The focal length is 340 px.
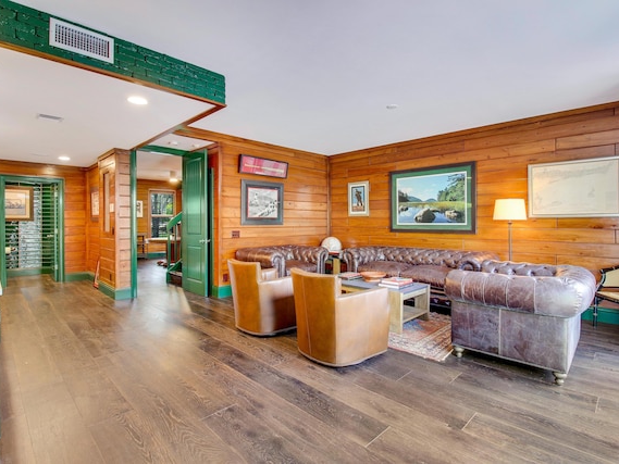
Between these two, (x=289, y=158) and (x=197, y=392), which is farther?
(x=289, y=158)

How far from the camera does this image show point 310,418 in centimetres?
215

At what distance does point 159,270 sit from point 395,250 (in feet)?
20.2

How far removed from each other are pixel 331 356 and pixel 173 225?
5972 mm

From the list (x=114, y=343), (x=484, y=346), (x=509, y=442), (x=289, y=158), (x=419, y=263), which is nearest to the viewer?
(x=509, y=442)

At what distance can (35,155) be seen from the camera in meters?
6.15

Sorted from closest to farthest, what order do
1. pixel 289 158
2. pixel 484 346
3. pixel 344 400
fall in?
pixel 344 400, pixel 484 346, pixel 289 158

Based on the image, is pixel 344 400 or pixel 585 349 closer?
pixel 344 400

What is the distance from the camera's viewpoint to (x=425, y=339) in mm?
3511

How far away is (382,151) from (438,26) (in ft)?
12.8

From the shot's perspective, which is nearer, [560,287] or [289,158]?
[560,287]

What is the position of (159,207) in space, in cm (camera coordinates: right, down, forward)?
(-506, -85, 1153)

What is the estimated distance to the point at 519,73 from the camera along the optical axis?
126 inches

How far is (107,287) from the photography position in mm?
5831

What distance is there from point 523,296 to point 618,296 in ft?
6.33

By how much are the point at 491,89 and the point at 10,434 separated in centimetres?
491

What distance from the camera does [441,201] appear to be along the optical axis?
5555 mm

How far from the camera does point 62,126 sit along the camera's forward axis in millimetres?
4137

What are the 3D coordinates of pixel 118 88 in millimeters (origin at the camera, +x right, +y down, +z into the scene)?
(-1623, -1220, 2906)

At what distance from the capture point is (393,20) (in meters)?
2.37

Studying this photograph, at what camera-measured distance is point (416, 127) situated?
5090mm

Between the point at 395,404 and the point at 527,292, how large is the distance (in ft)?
4.31

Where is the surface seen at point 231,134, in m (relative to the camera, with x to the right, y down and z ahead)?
(-1.25, -1.58, 5.47)
